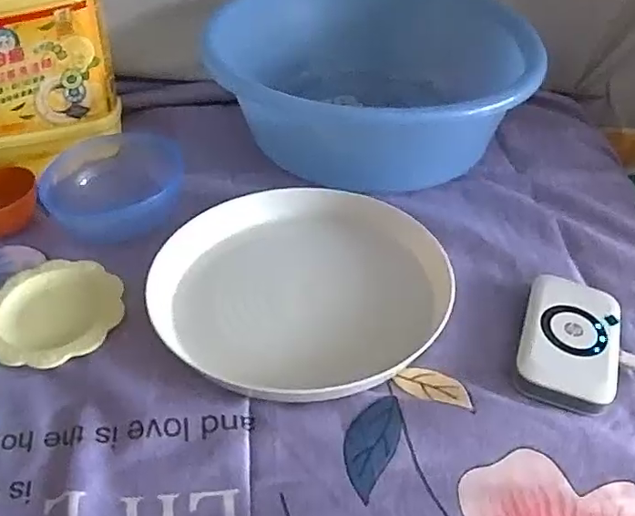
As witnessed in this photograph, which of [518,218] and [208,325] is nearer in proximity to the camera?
[208,325]

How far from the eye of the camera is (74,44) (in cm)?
48.7

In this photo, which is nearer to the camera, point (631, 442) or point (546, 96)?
point (631, 442)

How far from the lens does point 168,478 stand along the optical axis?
32.1cm

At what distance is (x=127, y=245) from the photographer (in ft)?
1.52

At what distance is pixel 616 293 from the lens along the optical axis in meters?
0.43

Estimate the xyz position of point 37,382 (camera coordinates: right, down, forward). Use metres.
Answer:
(-0.163, 0.069, 0.366)

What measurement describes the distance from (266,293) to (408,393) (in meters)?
0.12

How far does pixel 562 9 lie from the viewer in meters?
0.60

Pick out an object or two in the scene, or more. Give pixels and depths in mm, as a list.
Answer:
- blue basin [374, 72]: 639 mm
- white round plate [302, 295]: 423 mm
- detergent jug [19, 45]: 474 mm

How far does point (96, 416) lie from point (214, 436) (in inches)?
2.69

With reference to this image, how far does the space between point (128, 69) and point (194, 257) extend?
0.26 metres

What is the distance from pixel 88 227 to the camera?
17.11 inches

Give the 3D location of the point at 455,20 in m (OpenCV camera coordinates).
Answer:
(0.127, -0.218, 0.583)

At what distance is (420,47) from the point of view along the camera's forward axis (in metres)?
0.61

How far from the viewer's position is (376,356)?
0.38 meters

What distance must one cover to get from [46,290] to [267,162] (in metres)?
0.21

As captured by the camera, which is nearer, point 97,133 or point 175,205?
point 175,205
